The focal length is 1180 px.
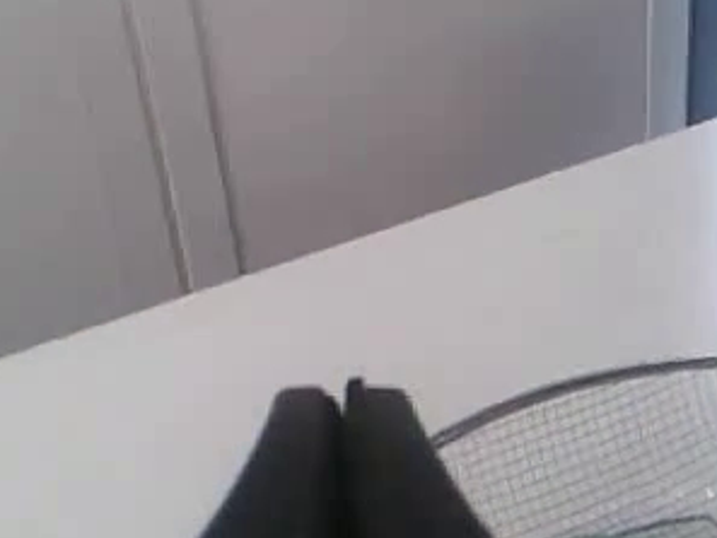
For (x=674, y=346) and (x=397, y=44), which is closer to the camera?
(x=674, y=346)

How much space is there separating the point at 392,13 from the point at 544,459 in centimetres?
64.9

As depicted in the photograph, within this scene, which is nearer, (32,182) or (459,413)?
(459,413)

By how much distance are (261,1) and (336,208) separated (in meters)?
0.245

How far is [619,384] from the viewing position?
57.6cm

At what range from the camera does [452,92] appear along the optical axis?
1198 millimetres

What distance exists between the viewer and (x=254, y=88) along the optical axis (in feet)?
3.600

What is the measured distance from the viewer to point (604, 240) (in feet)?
2.566

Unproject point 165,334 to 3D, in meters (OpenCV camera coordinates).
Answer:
(-0.122, 0.041, 0.751)

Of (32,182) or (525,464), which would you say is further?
(32,182)

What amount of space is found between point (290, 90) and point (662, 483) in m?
0.641

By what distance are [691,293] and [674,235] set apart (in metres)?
0.069

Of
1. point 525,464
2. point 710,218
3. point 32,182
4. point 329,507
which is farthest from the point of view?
point 32,182

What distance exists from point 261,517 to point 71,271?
40.95 inches

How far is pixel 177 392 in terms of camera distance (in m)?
0.699

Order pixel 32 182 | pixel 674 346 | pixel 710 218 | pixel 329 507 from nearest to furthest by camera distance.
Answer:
pixel 329 507 → pixel 674 346 → pixel 710 218 → pixel 32 182

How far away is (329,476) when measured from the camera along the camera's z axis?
0.099 metres

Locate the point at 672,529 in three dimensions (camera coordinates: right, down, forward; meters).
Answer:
(0.142, 0.117, 0.560)

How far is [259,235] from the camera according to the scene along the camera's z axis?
46.57 inches

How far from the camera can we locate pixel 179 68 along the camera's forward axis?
1.056m

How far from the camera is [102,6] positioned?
39.10 inches

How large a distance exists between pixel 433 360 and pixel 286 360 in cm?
8.8

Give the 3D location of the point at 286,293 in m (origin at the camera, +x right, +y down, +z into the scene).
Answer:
(-0.047, 0.015, 0.770)
